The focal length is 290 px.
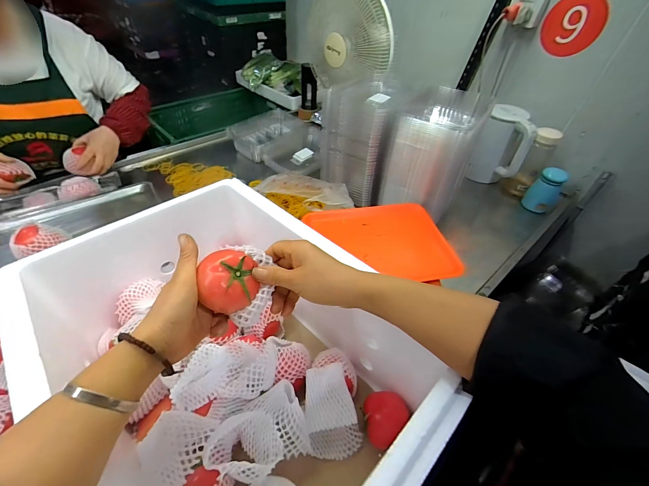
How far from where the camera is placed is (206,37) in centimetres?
166.4

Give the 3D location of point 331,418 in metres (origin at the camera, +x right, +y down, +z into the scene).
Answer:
(0.009, 0.242, 0.401)

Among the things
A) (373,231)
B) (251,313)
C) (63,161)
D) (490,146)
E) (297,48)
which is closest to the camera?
(251,313)

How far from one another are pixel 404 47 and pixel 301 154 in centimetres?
74.0

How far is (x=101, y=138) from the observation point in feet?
2.84

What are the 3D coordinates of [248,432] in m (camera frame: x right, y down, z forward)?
(-0.099, 0.250, 0.382)

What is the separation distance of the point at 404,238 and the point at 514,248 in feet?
1.41

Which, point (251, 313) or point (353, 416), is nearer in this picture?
point (251, 313)

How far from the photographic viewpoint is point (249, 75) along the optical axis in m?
1.51

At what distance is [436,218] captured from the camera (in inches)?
30.89

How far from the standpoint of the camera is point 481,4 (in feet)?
3.30

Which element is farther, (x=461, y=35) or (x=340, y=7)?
(x=461, y=35)

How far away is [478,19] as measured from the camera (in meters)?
1.03

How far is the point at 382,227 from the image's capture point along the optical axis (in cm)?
67.4

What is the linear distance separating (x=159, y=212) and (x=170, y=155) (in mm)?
732

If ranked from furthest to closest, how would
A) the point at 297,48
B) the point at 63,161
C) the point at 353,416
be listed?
1. the point at 297,48
2. the point at 63,161
3. the point at 353,416

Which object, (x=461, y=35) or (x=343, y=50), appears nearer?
(x=343, y=50)

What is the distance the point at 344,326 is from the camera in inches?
18.69

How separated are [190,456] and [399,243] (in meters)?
0.52

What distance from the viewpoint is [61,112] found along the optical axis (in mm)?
809

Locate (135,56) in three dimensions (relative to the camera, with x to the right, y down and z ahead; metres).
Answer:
(-1.331, -1.316, 2.046)

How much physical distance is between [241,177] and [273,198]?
0.40m

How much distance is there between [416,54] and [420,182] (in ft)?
2.99
